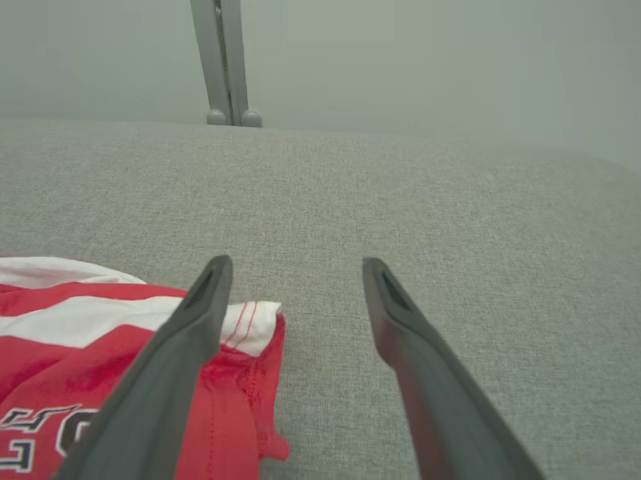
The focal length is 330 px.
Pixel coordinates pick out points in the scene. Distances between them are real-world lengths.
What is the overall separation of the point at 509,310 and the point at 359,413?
0.12m

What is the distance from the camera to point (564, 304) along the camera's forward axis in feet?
0.77

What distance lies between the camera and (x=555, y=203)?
0.31m

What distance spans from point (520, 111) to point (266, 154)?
0.56 metres

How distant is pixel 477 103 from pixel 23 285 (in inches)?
28.07

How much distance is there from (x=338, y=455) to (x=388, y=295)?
11.5 cm

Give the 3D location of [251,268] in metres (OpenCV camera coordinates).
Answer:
(-0.047, 0.020, 0.222)

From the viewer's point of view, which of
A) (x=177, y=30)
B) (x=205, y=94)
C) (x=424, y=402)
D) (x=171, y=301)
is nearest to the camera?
(x=424, y=402)

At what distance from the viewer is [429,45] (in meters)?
0.56

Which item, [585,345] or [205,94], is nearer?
[585,345]

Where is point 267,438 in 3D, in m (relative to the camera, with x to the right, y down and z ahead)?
(-0.022, 0.084, 0.137)

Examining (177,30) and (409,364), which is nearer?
(409,364)

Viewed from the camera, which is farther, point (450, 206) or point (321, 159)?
point (321, 159)

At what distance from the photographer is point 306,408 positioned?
0.561 ft

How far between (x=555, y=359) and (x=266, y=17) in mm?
576

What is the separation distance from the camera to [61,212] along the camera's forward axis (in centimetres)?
23.9

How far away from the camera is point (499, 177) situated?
0.33 meters

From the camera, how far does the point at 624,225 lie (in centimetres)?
30.4

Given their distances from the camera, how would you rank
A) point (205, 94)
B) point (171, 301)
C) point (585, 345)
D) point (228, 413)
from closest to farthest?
point (228, 413)
point (171, 301)
point (585, 345)
point (205, 94)

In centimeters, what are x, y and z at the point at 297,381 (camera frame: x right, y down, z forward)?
(-1.3, 7.7, 17.9)

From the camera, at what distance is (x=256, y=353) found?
15.0cm

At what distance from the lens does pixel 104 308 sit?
15.2 centimetres

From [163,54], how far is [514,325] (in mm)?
640
